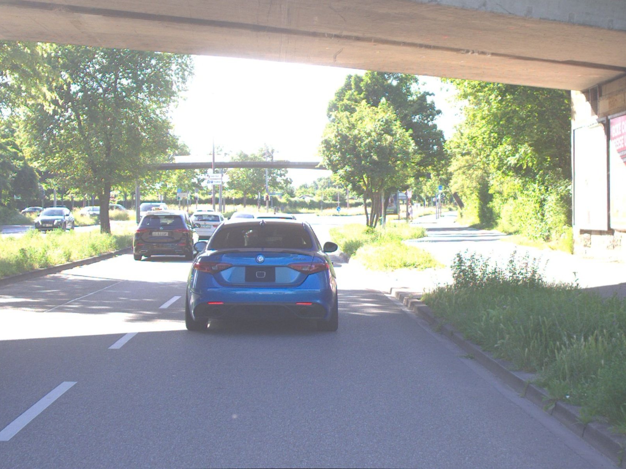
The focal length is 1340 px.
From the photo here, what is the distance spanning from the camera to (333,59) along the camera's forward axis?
90.6 ft

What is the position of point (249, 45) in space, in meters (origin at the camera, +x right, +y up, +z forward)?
(-1.19, 3.53, 25.21)

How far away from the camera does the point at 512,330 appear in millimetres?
13056

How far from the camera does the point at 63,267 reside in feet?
105

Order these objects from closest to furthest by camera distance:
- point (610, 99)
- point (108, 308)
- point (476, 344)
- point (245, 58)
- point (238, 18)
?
point (476, 344) → point (108, 308) → point (238, 18) → point (245, 58) → point (610, 99)

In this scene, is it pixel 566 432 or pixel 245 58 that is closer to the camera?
pixel 566 432

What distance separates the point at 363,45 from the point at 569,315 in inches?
558

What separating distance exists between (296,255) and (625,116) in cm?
1824

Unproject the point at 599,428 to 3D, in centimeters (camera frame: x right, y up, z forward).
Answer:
(187, -126, 879)

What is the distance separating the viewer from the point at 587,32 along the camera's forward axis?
23.9 m

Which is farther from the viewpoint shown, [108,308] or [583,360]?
[108,308]

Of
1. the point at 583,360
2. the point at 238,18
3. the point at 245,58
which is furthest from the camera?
the point at 245,58

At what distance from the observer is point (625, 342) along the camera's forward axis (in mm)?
11750

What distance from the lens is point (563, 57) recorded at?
27.7 metres

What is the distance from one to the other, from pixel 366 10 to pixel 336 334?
6.75 metres

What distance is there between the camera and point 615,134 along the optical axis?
33.0 metres

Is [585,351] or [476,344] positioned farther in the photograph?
[476,344]

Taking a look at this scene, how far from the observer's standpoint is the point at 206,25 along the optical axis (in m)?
22.3

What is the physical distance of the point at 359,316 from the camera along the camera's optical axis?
1928 cm

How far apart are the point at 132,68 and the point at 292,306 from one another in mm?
39212

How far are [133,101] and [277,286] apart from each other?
37.7m

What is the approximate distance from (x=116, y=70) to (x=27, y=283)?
26.7m

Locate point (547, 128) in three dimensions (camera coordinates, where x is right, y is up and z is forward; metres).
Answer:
(7.13, 3.20, 40.72)
